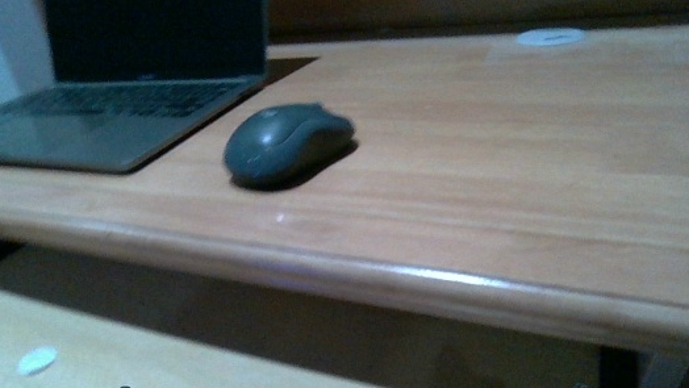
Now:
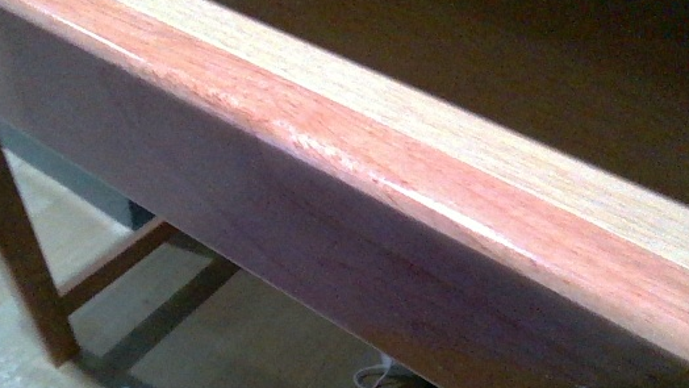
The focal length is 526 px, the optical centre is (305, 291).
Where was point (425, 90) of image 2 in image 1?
[268, 356]
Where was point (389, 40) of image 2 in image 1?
[251, 328]
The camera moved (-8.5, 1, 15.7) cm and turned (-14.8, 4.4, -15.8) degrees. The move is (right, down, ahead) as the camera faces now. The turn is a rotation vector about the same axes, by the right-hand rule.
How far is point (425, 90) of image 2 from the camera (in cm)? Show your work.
Same point in image 1: (268, 356)
Lens distortion: small
With the camera's turn undone = (268, 356) rotated by (14.8, -4.4, 15.8) degrees = (229, 203)
Parallax in x = 229 - 425 = -196 px
Pixels from centre = 229 - 305 = -76 px
Depth = (focal length * move right - pixels from centre * move ahead) / parallax = (526 * (-8.5) - (-76) * 15.7) / (-196) = (-4471 - (-1193.2)) / (-196) = -3277.8 / (-196) = 16.7 cm
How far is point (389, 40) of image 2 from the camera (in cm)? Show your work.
Same point in image 1: (251, 328)
Lens distortion: small
With the camera's turn undone = (251, 328) rotated by (14.8, -4.4, 15.8) degrees = (219, 170)
Parallax in x = 219 - 389 = -170 px
Pixels from centre = 219 - 305 = -86 px
Depth = (focal length * move right - pixels from centre * move ahead) / parallax = (526 * (-8.5) - (-86) * 15.7) / (-170) = (-4471 - (-1350.2)) / (-170) = -3120.8 / (-170) = 18.4 cm
